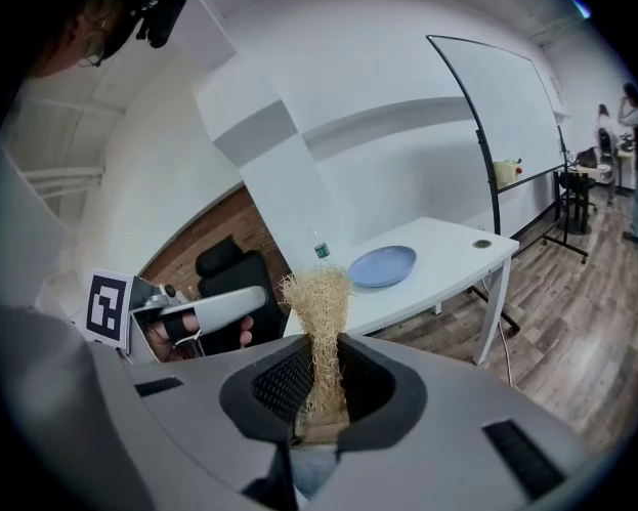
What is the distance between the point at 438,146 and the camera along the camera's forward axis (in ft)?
2.752

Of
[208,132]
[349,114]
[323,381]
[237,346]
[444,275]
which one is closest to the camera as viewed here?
[323,381]

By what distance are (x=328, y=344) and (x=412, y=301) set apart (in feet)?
1.137

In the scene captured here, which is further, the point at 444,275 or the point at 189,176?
the point at 189,176

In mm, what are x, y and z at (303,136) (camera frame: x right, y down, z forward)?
(-110, -809, 902)

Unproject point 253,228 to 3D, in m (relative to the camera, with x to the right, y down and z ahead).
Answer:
(-0.507, -0.206, 1.141)

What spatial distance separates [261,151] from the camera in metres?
0.764

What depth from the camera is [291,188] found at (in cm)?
84.1

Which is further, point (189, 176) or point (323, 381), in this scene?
point (189, 176)

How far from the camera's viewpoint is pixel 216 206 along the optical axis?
3.547 ft

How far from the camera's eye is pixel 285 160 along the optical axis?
789mm

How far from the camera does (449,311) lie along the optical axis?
94.3cm

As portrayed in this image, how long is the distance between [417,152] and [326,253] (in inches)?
39.67

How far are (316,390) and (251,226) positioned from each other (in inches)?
47.81

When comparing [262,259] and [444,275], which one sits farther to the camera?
[262,259]

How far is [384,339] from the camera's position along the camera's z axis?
105.0cm

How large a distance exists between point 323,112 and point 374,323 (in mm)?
1193

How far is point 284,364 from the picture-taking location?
67 millimetres

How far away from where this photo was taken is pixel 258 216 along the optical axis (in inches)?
43.60

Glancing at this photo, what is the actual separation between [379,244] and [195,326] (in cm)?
77.8

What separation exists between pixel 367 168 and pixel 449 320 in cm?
125.8

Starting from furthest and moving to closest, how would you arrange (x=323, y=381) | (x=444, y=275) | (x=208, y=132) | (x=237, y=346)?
(x=208, y=132) → (x=444, y=275) → (x=237, y=346) → (x=323, y=381)

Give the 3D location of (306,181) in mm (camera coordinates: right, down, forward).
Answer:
(-71, -417, 825)
